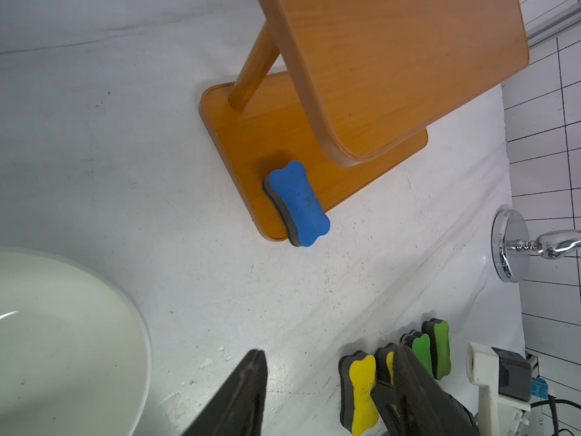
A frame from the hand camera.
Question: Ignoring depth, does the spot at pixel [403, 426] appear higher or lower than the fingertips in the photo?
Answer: lower

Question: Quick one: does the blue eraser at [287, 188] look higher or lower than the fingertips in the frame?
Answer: higher

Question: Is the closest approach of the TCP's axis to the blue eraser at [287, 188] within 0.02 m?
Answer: no

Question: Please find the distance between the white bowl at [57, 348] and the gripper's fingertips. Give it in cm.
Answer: 17.4 cm

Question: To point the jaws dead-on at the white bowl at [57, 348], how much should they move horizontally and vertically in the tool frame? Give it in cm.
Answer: left 16.4 cm; down 4.7 cm

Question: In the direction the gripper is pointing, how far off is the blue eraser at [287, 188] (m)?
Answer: 0.140 m

